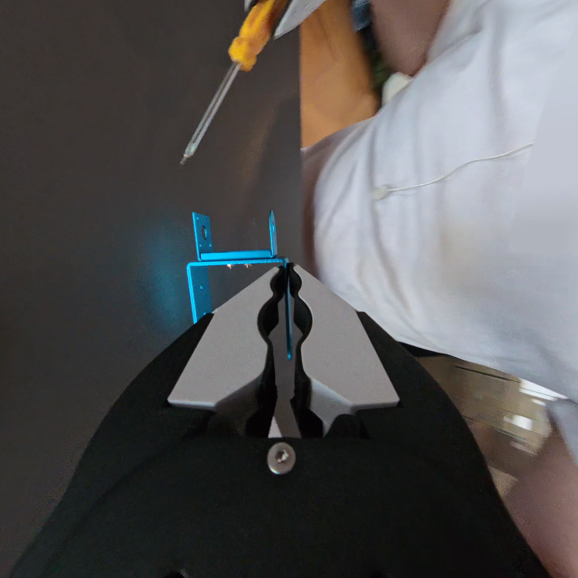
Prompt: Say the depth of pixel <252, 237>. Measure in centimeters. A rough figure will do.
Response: 23cm or so.

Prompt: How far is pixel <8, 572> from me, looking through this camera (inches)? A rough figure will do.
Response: Around 5in.

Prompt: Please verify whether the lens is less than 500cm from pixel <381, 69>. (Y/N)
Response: Y

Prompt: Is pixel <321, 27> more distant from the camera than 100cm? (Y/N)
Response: Y

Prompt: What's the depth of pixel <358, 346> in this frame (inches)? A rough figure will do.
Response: Approximately 3in.

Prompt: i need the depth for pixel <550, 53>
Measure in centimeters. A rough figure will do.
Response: 18cm from the camera.

